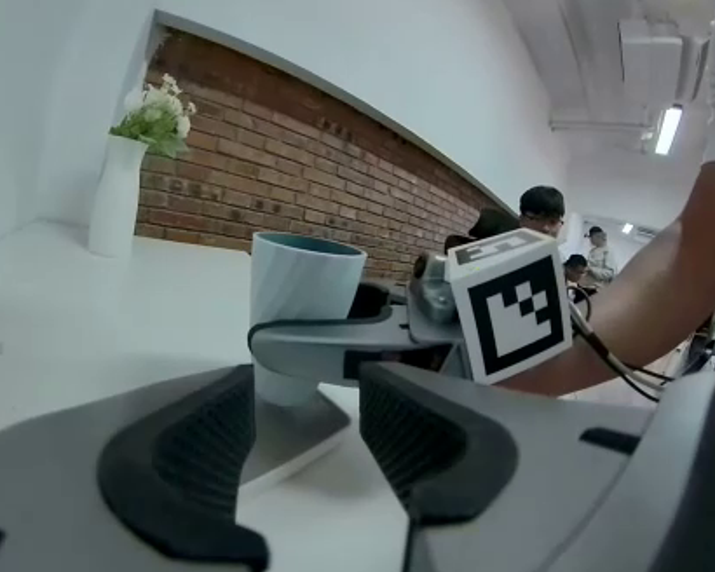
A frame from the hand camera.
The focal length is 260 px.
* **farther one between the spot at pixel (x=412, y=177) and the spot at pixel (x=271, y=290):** the spot at pixel (x=412, y=177)
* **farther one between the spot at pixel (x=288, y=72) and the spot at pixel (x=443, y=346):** the spot at pixel (x=288, y=72)
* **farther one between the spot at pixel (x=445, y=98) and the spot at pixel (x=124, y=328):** the spot at pixel (x=445, y=98)
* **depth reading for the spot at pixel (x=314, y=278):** 5.9 in
